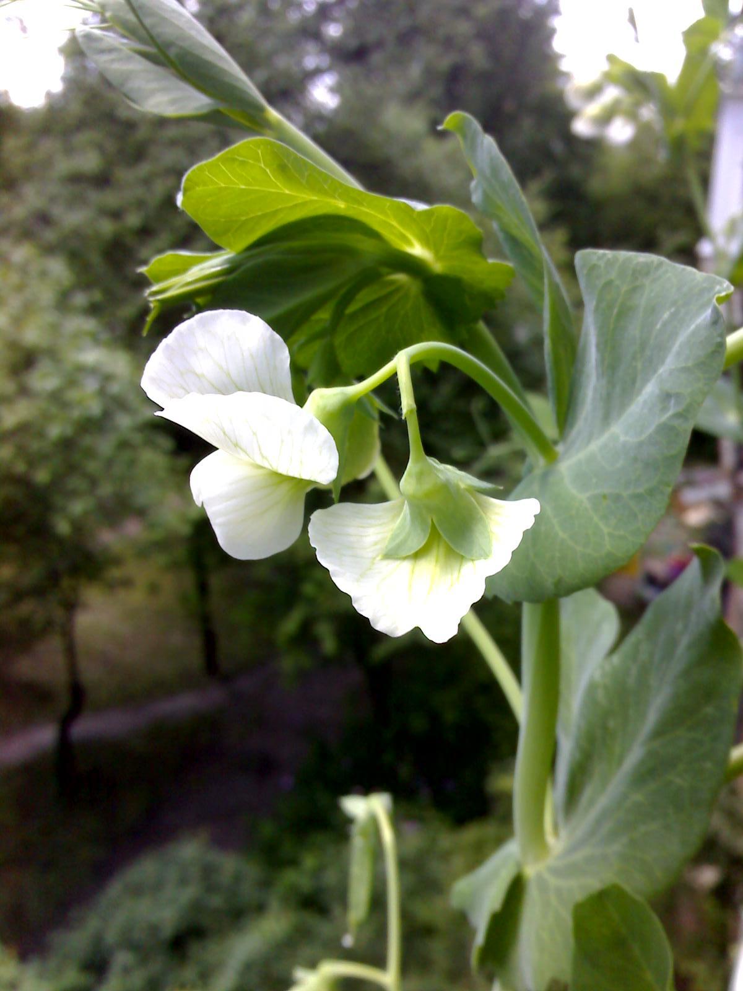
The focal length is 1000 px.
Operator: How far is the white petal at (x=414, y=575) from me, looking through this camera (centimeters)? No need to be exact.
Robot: 11
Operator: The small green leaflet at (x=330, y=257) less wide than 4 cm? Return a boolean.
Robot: true
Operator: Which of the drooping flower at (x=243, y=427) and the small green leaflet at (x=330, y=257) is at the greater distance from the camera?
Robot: small green leaflet
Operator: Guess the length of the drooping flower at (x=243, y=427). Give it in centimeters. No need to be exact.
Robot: 3
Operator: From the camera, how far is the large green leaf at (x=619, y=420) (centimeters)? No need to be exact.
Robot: 13
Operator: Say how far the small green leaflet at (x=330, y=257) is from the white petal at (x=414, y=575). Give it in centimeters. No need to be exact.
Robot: 5
